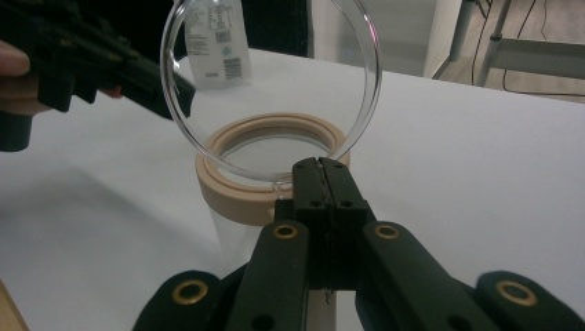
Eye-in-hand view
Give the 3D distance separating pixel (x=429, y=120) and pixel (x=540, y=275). 7.9 in
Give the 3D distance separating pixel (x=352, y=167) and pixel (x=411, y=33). 59.9 in
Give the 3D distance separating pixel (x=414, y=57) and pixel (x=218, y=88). 56.5 in
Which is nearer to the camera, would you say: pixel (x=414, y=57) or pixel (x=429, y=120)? Pixel (x=429, y=120), I think.
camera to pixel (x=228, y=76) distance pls Roughly 17.9 in from the viewpoint.
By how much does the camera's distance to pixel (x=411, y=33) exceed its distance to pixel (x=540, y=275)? Close to 52.9 in.
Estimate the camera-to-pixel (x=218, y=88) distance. Roughly 18.2 in.
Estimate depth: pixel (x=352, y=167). Estimated at 11.3 in.
